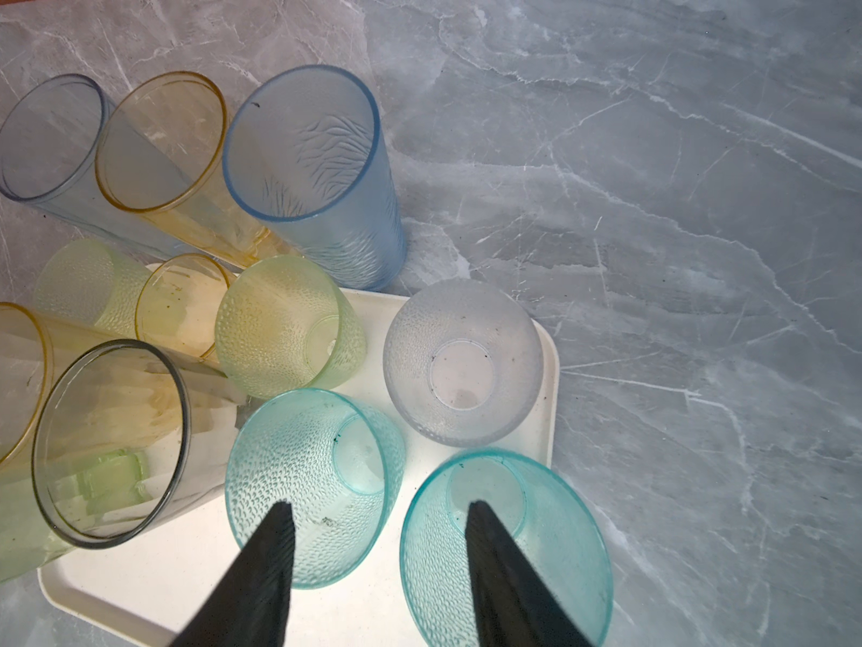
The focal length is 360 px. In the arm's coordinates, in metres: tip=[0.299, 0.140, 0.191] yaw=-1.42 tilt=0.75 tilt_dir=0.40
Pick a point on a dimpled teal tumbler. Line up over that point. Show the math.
Dimpled teal tumbler: pixel (439, 612)
Going straight down, the gripper lands at: (416, 479)
Offset right in the image ≈ 0.007 m
Offset up in the image ≈ -0.047 m
Image right, in the arm's axes = (cos(yaw), sin(yaw)) = (cos(-1.42), sin(-1.42)) = (0.150, -0.989)
Image up, in the arm's axes = (-sin(yaw), cos(yaw)) = (0.989, 0.150)
Move = offset right × image right + offset up × image up = 0.007 × (0.150, -0.989) + (-0.047) × (0.989, 0.150) = (-0.045, -0.014) m
Target = tip + move = (0.299, 0.140) + (-0.045, -0.014) = (0.254, 0.126) m
Length of the move = √((-0.045)² + (-0.014)²) = 0.047 m
Lined up to begin with (within 0.02 m)? 0.047 ≥ 0.02, so no
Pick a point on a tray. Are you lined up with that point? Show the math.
Tray: pixel (137, 589)
Going straight down, the gripper lands at: (416, 479)
Offset right in the image ≈ -0.240 m
Offset up in the image ≈ -0.098 m
Image right, in the arm's axes = (cos(yaw), sin(yaw)) = (cos(-1.42), sin(-1.42)) = (0.150, -0.989)
Image up, in the arm's axes = (-sin(yaw), cos(yaw)) = (0.989, 0.150)
Move = offset right × image right + offset up × image up = -0.240 × (0.150, -0.989) + (-0.098) × (0.989, 0.150) = (-0.133, 0.223) m
Target = tip + move = (0.299, 0.140) + (-0.133, 0.223) = (0.166, 0.363) m
Length of the move = √((-0.133)² + 0.223²) = 0.260 m
Lined up (within 0.02 m)? 0.260 ≥ 0.02, so no
